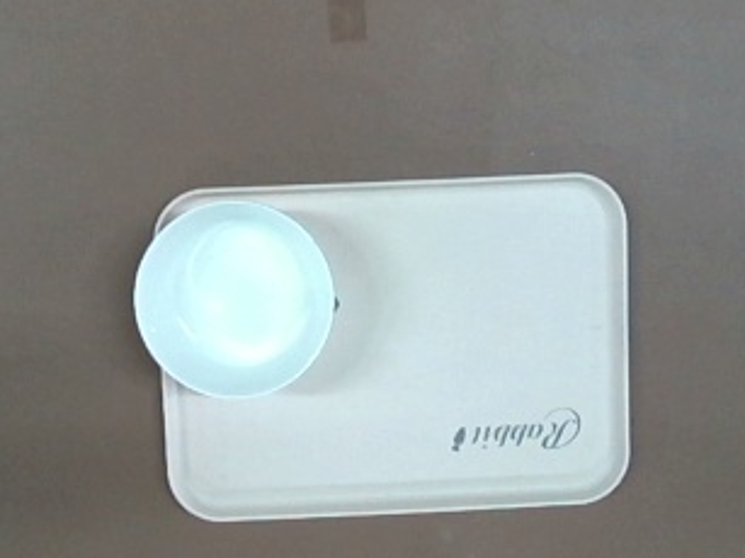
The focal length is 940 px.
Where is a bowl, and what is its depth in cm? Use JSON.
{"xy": [234, 299], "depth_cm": 59.8}
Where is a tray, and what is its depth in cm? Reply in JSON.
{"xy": [479, 374], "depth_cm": 62.0}
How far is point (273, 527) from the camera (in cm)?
62.9
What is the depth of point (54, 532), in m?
0.627
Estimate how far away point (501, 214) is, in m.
0.612
